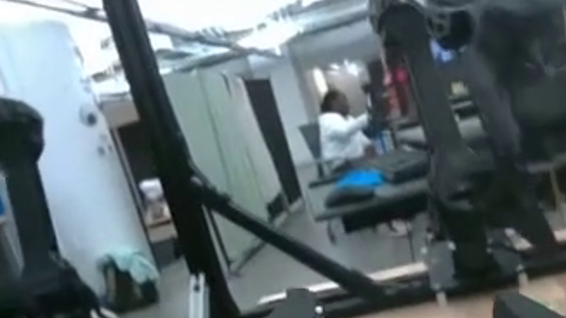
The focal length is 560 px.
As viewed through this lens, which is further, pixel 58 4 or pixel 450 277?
pixel 58 4

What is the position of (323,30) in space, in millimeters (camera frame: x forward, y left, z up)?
(4811, -356, 1057)

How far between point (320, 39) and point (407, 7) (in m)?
4.173

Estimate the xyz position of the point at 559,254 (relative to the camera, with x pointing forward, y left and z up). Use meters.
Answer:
(0.704, -0.369, -0.126)

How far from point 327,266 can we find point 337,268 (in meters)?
0.015

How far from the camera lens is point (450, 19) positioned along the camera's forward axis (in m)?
0.501

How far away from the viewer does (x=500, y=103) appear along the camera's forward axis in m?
0.456

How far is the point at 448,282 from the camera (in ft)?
2.367

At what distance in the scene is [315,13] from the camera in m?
4.790

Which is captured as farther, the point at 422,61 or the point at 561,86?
the point at 422,61

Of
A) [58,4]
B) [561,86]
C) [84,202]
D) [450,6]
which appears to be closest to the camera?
[561,86]

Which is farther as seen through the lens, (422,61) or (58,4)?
(58,4)

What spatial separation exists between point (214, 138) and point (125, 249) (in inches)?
56.19

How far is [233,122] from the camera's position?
486.6cm

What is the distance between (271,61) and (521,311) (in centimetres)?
485.0

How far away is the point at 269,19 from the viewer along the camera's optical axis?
4804 millimetres

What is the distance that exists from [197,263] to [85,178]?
309.6 centimetres

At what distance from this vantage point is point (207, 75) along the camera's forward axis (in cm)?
481.9

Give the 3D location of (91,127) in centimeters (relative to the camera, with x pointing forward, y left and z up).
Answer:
(372.2, 117.7, 18.2)

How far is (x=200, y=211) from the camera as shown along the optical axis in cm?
78.7

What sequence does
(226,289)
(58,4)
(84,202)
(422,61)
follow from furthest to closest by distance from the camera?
(58,4), (84,202), (226,289), (422,61)

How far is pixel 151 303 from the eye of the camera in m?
3.650

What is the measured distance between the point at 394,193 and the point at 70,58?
3.036m
